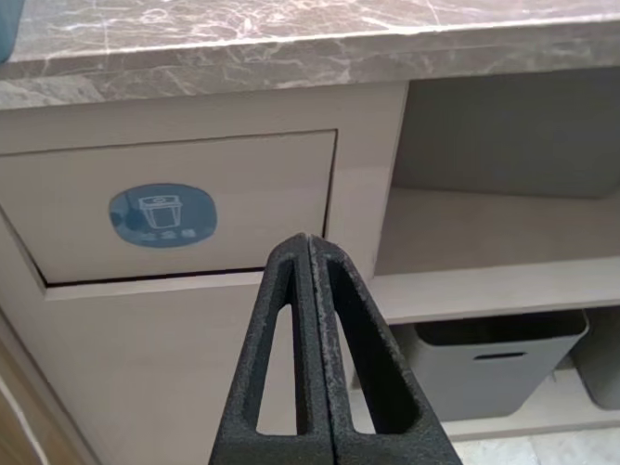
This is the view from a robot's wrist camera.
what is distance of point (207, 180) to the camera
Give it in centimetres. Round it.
54
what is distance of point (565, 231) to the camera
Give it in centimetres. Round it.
89
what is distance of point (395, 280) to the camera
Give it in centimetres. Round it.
82
